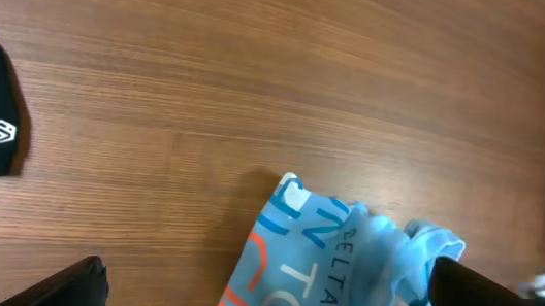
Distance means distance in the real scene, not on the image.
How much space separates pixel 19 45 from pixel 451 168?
0.466 meters

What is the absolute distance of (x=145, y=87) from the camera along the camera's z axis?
29.0 centimetres

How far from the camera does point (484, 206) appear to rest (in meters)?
0.444

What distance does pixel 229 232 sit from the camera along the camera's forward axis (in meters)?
0.313

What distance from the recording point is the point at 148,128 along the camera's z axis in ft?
0.950

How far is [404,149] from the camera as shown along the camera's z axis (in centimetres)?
39.5

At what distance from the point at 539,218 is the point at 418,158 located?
24.9 cm

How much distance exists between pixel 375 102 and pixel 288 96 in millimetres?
108

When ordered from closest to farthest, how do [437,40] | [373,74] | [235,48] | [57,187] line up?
[57,187]
[235,48]
[373,74]
[437,40]

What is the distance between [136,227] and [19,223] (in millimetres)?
85

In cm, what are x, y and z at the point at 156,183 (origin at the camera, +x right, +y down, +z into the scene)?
(-10.1, 2.7, 29.0)

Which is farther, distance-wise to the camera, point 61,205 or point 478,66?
point 478,66

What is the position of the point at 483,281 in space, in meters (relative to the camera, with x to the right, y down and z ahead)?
(0.048, 0.030, 0.076)

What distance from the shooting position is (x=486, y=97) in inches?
17.79

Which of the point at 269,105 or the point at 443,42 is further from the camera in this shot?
the point at 443,42

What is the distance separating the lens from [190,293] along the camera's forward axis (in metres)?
0.298

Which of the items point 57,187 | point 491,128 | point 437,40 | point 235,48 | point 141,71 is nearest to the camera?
point 57,187

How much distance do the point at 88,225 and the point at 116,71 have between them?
0.129m

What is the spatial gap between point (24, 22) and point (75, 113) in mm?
79

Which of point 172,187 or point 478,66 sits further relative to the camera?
point 478,66

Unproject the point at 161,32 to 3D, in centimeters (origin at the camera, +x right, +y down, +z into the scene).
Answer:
(-9.8, -10.7, 29.6)

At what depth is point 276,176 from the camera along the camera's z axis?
1.091 feet

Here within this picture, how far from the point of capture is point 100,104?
0.276m
